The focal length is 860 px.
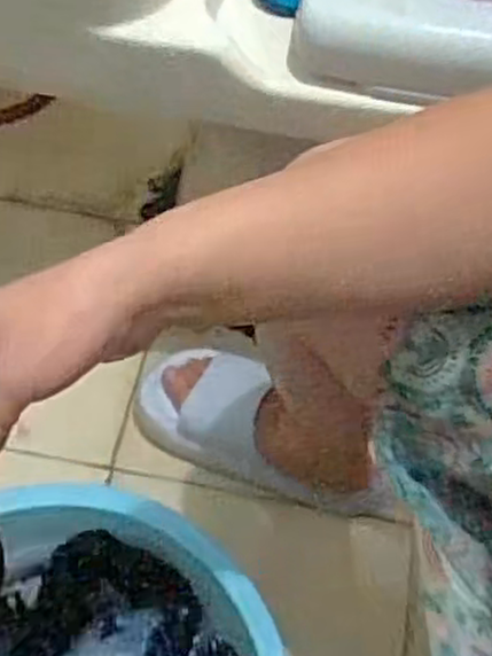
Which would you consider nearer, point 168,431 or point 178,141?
point 168,431

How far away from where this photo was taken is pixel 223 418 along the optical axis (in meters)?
0.81

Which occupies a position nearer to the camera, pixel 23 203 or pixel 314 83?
pixel 314 83

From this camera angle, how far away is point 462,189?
1.268ft

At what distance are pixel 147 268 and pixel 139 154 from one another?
25.82 inches

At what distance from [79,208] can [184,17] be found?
46.7 cm

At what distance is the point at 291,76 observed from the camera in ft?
1.92

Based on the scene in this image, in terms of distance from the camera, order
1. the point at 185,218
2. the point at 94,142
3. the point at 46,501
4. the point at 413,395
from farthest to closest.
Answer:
the point at 94,142
the point at 46,501
the point at 413,395
the point at 185,218

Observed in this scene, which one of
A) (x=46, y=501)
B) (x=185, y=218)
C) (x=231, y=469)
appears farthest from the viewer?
(x=231, y=469)

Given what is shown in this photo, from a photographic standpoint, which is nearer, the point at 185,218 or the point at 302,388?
the point at 185,218

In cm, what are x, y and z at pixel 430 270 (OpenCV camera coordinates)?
(8.6, -2.7, 39.6)

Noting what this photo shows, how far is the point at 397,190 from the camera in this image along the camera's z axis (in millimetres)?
386

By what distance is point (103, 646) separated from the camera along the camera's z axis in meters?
0.70

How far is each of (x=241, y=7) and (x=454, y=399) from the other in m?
0.34

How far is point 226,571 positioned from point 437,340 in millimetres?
295

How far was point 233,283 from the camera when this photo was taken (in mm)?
386

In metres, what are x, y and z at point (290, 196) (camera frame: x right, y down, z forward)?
(0.020, -0.059, 0.382)

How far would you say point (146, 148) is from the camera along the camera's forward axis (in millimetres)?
998

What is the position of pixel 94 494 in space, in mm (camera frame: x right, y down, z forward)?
(-117, 128, 680)

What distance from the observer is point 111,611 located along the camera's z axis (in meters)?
0.70

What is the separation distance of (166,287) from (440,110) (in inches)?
5.95

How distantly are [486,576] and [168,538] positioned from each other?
0.28 m

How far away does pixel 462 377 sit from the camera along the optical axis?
444 millimetres
